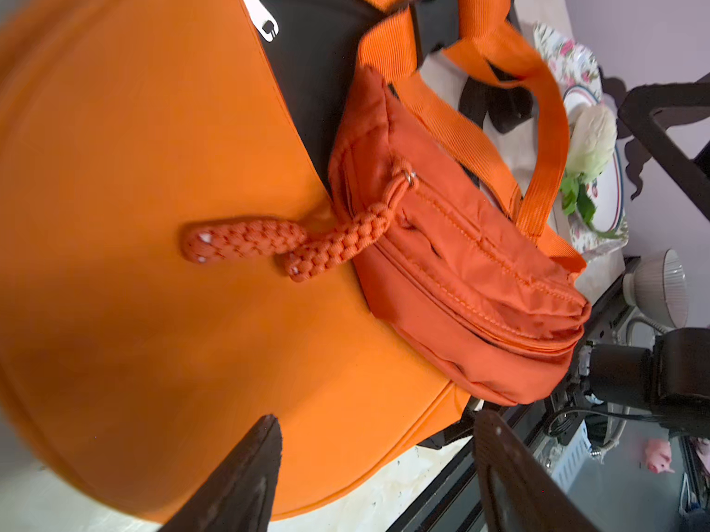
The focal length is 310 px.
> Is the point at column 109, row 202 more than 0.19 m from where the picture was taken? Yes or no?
no
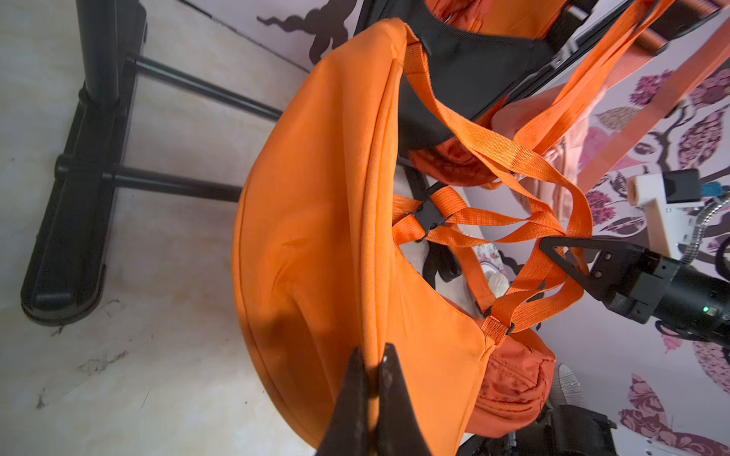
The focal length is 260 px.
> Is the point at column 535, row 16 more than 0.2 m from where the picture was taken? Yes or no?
yes
